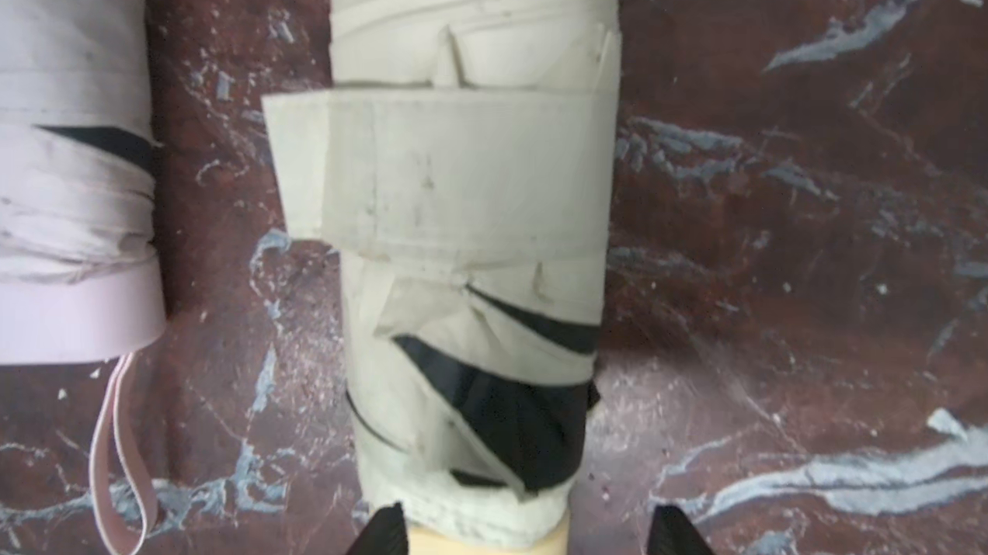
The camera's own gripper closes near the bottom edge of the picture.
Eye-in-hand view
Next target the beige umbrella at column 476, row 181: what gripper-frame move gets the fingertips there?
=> 1.0 cm to the left, 5.3 cm up, 2.9 cm forward
